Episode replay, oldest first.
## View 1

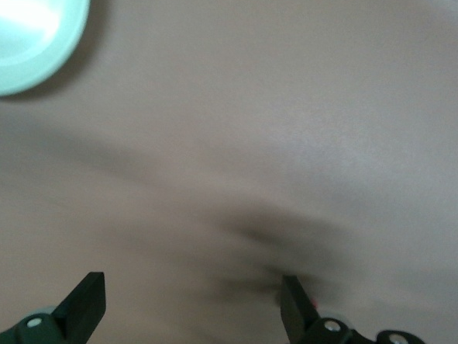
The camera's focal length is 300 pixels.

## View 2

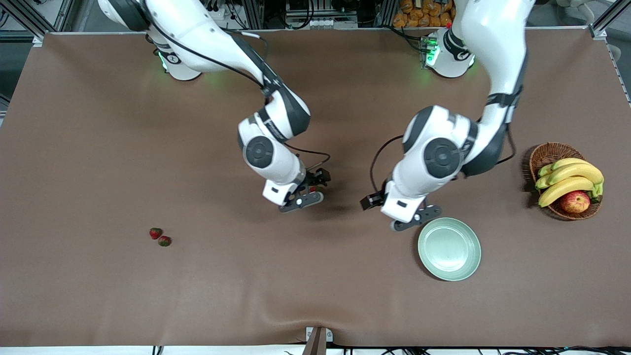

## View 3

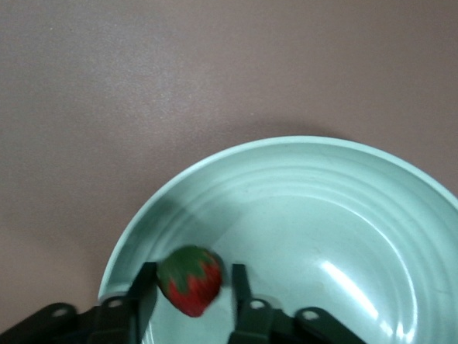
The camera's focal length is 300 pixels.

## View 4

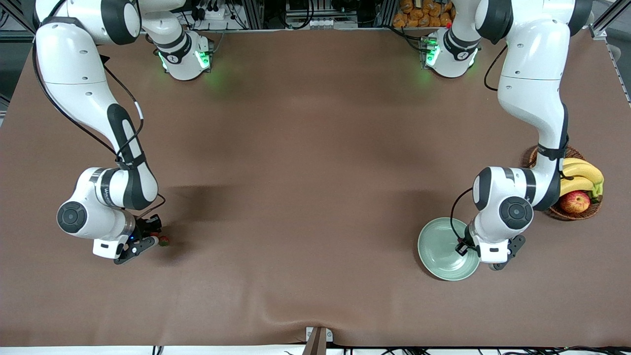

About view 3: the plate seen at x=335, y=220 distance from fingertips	3in
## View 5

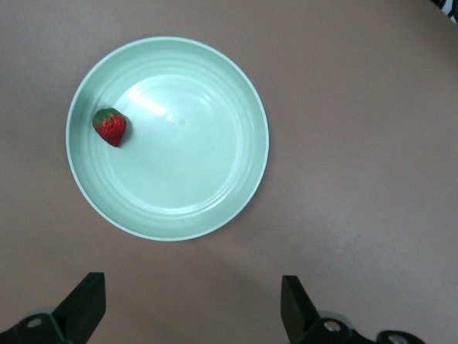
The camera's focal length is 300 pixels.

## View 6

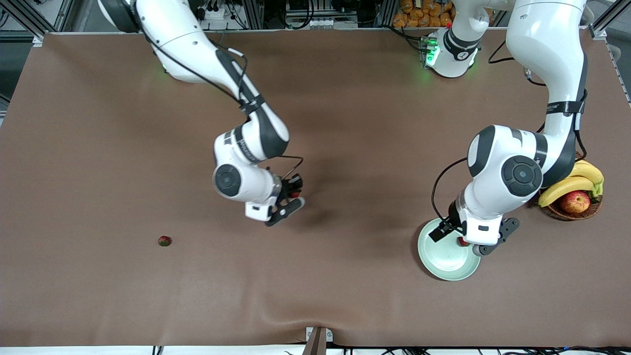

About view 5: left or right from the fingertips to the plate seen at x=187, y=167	Left
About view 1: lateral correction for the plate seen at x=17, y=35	Left by 7in
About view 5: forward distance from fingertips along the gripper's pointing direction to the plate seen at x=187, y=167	6in
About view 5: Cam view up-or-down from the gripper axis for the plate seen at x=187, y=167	Up
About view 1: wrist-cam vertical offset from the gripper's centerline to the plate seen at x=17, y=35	Up by 7in
